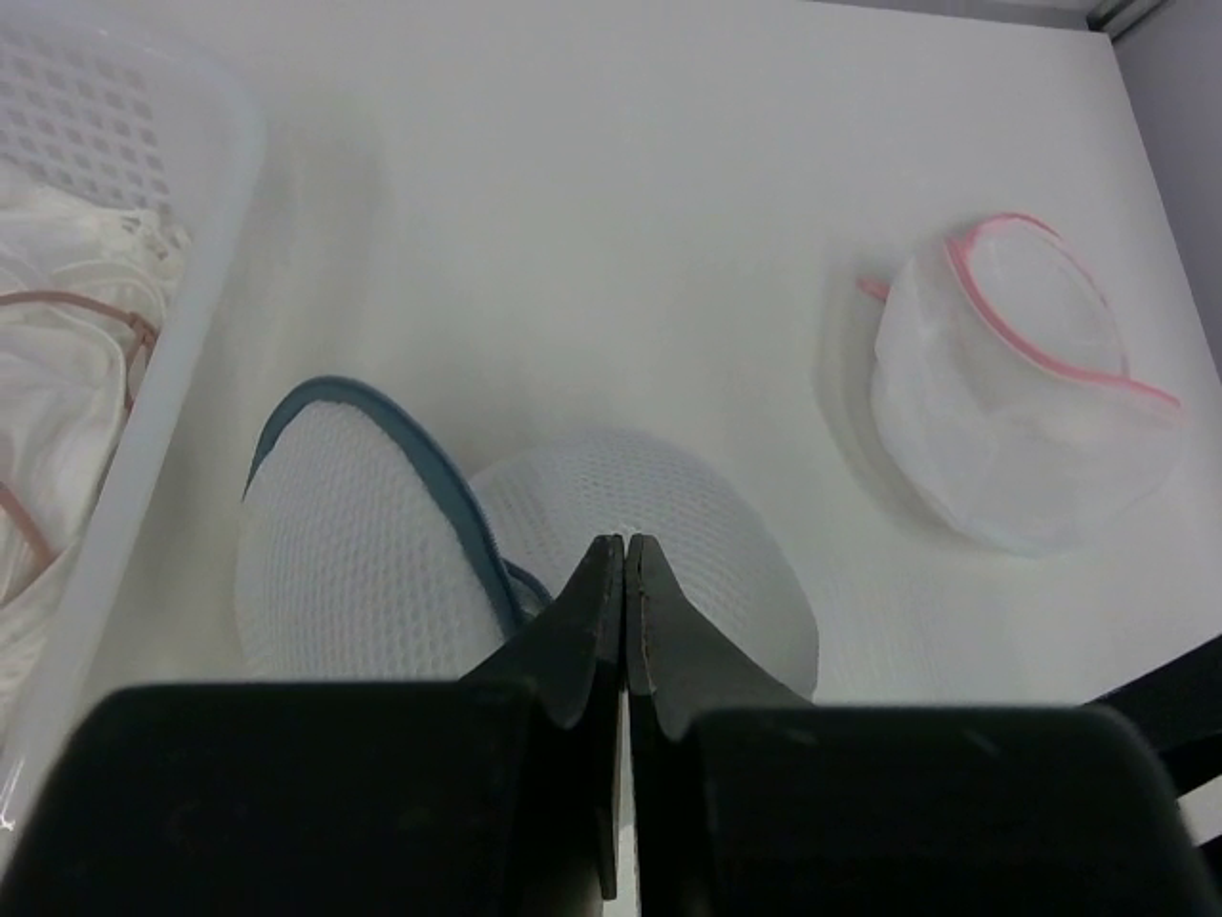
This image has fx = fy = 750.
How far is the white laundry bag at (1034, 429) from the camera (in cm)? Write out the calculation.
True size ≈ 20.0 cm
Edges: (913, 257), (1104, 527)
Apparent size = √((1104 - 913)² + (527 - 257)²) = 331 px
Distance = focal length · true size / apparent size = 750 · 20.0 / 331 = 45.3 cm
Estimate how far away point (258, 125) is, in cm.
28.2
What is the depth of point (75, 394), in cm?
27.5
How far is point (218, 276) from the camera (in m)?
0.27
